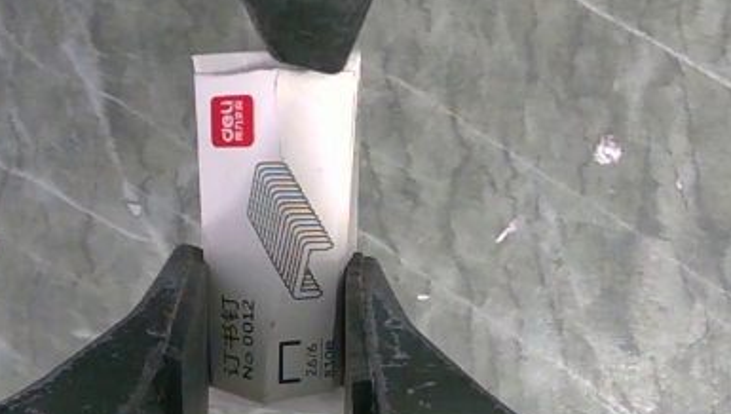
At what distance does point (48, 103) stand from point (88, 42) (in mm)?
17

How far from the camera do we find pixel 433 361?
95mm

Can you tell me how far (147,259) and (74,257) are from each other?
1.7cm

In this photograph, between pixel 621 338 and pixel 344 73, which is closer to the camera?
pixel 344 73

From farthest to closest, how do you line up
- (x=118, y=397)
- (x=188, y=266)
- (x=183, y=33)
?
(x=183, y=33)
(x=188, y=266)
(x=118, y=397)

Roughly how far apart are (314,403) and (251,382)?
0.034ft

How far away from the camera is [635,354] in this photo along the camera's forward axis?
193 mm

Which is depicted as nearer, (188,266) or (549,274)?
(188,266)

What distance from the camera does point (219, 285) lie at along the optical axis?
0.136 meters

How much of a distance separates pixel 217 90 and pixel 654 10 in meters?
0.111

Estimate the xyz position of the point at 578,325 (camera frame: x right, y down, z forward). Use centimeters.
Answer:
(4.9, 2.7, 19.3)

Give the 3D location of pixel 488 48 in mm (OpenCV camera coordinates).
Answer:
(28, -37, 191)

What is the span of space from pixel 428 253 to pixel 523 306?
0.082ft

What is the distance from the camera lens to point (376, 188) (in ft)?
0.624

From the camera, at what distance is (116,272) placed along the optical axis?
0.188 m

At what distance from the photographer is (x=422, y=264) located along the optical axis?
19.1 cm

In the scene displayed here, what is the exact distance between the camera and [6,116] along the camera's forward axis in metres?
0.187

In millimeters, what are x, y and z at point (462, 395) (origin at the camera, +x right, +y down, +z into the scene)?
(10, 19, 84)

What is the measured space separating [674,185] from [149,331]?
5.36 inches

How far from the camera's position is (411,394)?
85mm

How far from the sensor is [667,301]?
193mm

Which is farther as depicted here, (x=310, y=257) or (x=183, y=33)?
(x=183, y=33)

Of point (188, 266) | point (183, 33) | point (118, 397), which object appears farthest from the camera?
point (183, 33)
